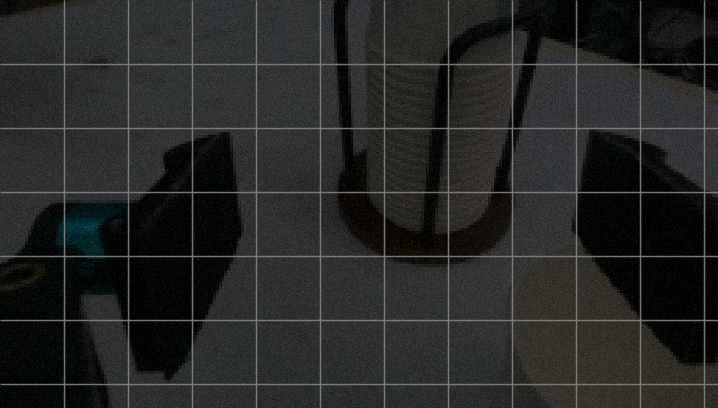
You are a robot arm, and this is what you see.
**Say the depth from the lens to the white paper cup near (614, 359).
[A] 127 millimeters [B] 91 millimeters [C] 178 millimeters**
[C] 178 millimeters

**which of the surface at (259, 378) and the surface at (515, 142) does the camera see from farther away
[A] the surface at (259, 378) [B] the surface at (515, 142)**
[B] the surface at (515, 142)

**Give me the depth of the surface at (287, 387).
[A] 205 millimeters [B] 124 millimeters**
[A] 205 millimeters

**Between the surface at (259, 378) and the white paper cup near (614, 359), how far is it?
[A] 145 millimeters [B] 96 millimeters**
[A] 145 millimeters

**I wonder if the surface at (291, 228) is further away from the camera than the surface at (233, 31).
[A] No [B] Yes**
[A] No

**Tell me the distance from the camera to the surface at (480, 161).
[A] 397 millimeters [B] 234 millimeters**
[B] 234 millimeters

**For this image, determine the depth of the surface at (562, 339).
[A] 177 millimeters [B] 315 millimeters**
[A] 177 millimeters

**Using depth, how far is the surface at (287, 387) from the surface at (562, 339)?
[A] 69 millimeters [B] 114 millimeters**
[B] 114 millimeters

